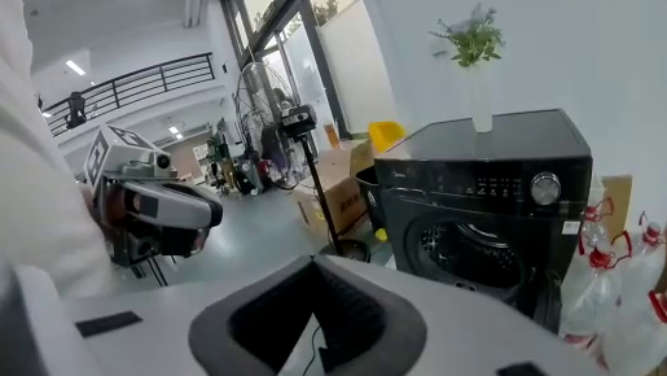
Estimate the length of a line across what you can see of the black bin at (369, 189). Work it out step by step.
Real size ≈ 50.5 cm
Opposite edges: (364, 168), (379, 229)
Size in the image = √((379 − 364)² + (229 − 168)²) = 63 px
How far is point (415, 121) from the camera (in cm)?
119.3
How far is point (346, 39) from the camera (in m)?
1.700
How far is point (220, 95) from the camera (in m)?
4.680
